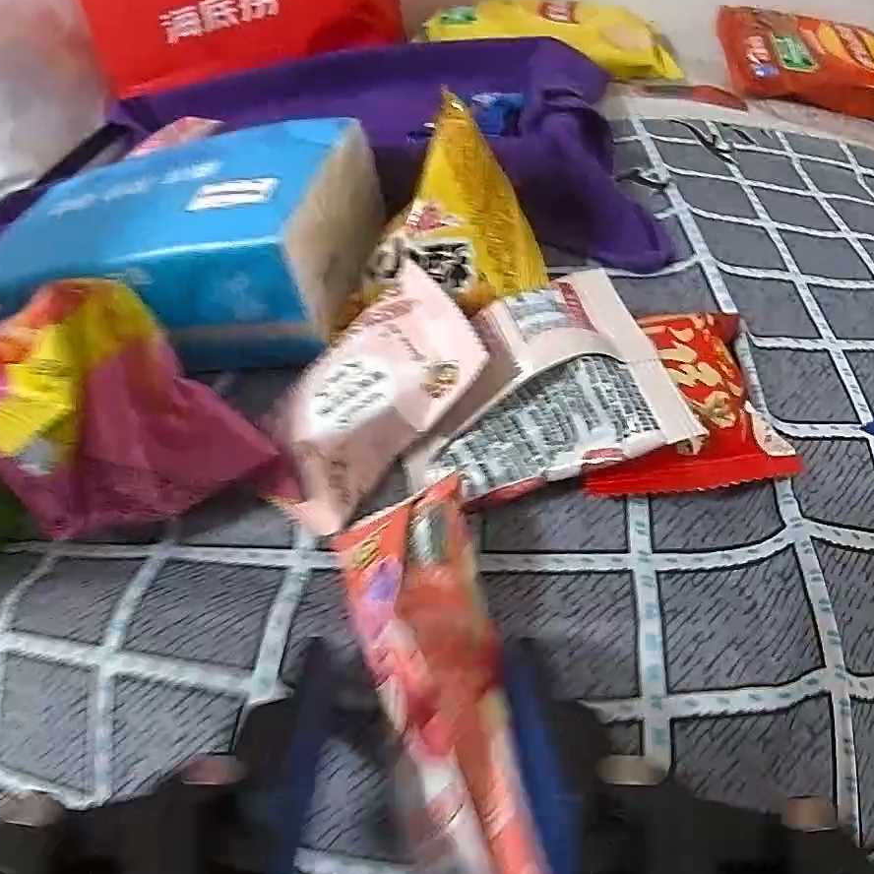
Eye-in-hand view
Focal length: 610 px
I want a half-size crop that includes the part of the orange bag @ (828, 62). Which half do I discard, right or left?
Left.

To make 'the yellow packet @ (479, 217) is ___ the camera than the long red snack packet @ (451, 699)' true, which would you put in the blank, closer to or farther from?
Farther from.

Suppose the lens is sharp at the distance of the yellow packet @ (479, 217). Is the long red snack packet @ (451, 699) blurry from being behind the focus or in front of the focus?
In front of the focus.

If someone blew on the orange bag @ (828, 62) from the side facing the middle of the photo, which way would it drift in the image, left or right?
Right.

